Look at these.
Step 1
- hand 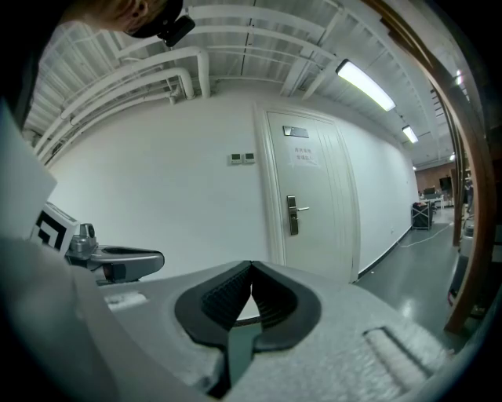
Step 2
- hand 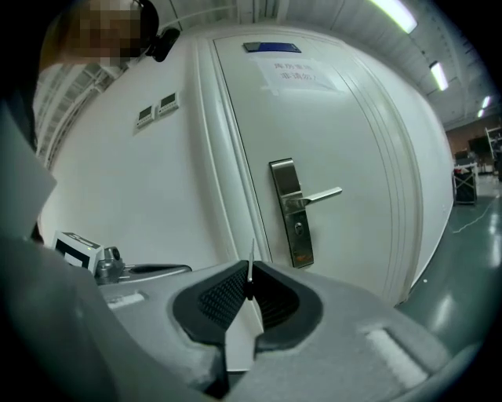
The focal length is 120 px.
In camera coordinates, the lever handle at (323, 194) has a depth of 10.2 inches.
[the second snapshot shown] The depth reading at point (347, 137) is 12.8 inches.
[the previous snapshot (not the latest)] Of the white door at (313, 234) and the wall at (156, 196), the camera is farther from the white door.
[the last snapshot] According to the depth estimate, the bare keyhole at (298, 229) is 12.3 inches from the camera.
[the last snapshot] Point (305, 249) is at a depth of 12.4 inches.
